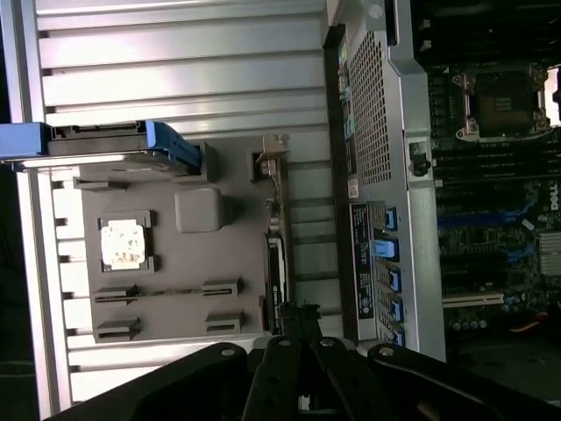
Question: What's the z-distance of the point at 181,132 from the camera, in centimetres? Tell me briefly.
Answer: The camera is 36.6 cm from the point at 181,132.

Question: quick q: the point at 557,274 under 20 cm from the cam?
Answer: No

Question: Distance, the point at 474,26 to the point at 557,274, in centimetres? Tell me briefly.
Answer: Approximately 26.4 cm.

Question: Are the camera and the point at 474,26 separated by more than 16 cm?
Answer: Yes

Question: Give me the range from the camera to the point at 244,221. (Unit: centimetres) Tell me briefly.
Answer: Somewhere near 36.4 cm.

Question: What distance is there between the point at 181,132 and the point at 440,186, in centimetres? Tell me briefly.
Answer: It comes to 26.8 cm.

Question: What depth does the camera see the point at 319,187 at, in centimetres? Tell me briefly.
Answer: Around 36.7 cm.

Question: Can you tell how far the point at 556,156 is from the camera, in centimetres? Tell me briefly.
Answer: Close to 34.9 cm.

